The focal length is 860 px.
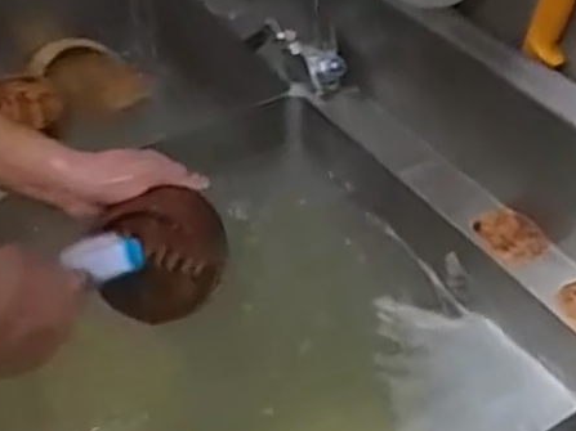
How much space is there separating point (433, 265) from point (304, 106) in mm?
245

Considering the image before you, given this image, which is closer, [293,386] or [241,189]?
[293,386]

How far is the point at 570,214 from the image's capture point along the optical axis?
2.727ft

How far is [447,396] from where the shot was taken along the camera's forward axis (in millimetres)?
821

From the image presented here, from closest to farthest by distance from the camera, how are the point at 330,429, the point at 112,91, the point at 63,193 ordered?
the point at 330,429, the point at 63,193, the point at 112,91

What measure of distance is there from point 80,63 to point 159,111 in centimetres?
28.7

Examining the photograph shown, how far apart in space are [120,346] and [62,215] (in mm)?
148

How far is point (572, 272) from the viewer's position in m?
0.816

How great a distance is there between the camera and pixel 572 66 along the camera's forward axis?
2.515 feet

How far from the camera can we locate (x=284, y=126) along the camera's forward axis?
105.1cm

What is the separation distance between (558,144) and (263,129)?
38.2 centimetres

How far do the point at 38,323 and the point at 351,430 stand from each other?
300mm

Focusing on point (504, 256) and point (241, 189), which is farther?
point (241, 189)

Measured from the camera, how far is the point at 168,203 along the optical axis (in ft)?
2.926

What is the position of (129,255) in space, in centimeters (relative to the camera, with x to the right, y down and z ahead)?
(-15.0, 3.6, 83.5)

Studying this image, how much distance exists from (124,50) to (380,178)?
64.4 cm

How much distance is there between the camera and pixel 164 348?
89.1cm

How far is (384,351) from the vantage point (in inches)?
34.24

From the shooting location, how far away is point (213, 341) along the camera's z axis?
89.4cm

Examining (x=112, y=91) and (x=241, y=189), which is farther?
(x=112, y=91)

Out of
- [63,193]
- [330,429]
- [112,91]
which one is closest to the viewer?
[330,429]

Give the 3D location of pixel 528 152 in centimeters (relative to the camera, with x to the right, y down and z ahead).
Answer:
(24.1, -6.3, 85.1)

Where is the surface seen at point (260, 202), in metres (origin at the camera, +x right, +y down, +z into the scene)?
(-0.033, -0.018, 1.082)
